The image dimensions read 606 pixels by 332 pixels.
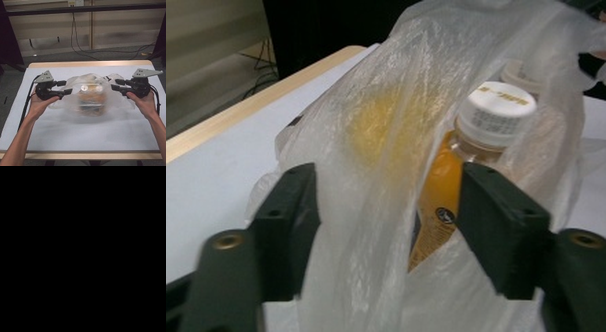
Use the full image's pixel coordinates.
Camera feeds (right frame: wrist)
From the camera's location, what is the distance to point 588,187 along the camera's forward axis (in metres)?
0.349

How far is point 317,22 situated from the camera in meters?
1.213

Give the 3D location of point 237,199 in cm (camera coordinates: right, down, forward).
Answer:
(-15.1, 3.4, 29.0)

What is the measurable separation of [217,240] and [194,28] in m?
1.713

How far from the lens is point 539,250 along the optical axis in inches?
2.88

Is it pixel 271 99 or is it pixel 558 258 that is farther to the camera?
pixel 271 99

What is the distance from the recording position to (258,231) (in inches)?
2.71

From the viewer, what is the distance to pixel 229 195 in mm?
292

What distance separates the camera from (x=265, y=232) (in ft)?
0.226

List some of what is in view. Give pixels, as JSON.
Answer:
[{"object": "white-capped bottle", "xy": [482, 138]}, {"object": "bunched bag film", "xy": [378, 172]}]

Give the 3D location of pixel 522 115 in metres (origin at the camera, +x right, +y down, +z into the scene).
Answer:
(0.054, -0.020, 0.124)

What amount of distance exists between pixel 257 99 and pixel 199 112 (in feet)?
4.873

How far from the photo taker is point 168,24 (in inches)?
49.04

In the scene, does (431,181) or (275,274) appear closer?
(275,274)

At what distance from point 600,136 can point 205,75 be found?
7.223 feet

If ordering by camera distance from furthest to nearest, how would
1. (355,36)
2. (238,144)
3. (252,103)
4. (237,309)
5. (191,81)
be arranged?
(191,81)
(355,36)
(252,103)
(238,144)
(237,309)

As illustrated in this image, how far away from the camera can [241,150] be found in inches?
13.54

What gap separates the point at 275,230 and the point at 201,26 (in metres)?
1.734
